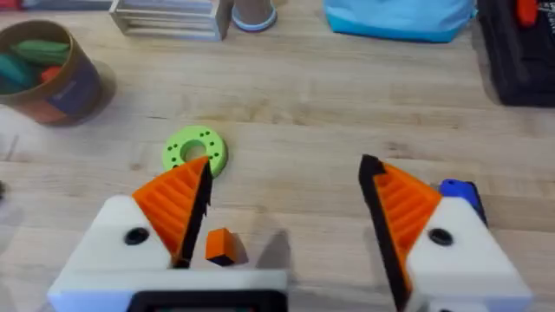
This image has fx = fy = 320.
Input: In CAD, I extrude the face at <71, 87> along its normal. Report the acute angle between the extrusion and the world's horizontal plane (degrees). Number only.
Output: 6
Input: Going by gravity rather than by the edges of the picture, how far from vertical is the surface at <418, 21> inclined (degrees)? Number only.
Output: 31
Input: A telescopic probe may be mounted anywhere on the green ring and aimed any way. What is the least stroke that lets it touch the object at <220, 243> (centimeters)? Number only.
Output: 7.8
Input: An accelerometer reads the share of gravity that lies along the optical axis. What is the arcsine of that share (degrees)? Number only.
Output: 66
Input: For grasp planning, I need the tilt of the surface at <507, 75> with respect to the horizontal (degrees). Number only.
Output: 88
